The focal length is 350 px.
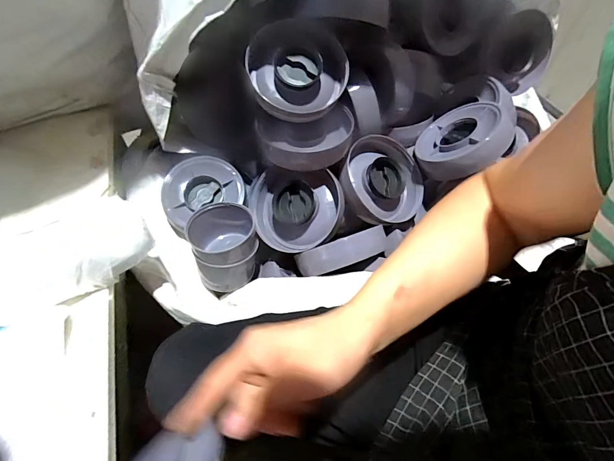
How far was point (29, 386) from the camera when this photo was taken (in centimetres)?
39.8

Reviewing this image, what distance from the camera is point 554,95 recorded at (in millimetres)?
795

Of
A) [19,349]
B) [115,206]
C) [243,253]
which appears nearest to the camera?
[19,349]

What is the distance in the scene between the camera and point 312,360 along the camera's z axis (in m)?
0.247

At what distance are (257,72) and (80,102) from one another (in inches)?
15.27

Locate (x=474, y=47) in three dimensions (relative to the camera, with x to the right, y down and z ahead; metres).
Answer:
(0.346, -0.378, 0.725)

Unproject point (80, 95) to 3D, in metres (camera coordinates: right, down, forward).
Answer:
(-0.448, -0.266, 0.691)

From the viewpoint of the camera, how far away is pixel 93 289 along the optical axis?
18.39 inches

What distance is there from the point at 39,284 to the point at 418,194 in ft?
1.947

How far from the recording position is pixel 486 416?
13.16 inches

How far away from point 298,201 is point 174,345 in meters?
0.292

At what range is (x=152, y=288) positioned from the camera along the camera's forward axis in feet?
1.871

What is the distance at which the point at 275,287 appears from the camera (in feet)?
1.842

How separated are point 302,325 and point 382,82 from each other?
518 millimetres

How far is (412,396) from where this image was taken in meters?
0.378

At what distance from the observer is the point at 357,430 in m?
0.387

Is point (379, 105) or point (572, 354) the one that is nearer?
point (572, 354)

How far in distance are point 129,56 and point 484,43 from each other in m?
0.720

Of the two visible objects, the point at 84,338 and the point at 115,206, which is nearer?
the point at 84,338

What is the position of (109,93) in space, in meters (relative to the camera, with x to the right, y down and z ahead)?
(-0.409, -0.283, 0.724)

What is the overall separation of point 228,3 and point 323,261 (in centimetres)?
39.6

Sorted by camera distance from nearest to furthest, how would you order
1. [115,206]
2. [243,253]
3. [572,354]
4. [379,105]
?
[572,354] < [115,206] < [243,253] < [379,105]
